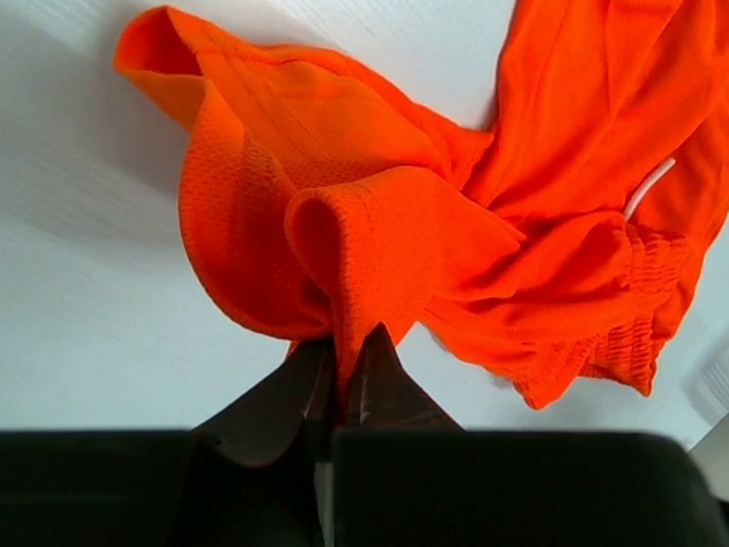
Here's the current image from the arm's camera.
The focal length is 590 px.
* **estimated depth of pixel (274,322) (inches):** 5
* **deeper object, pixel (486,338) vs pixel (629,390):** pixel (629,390)
* **pixel (256,432) vs pixel (584,91) closest:** pixel (256,432)
* **d(pixel (629,390), pixel (486,338)) (inches):** 12
* **closer: pixel (269,254) or pixel (441,305):** pixel (269,254)
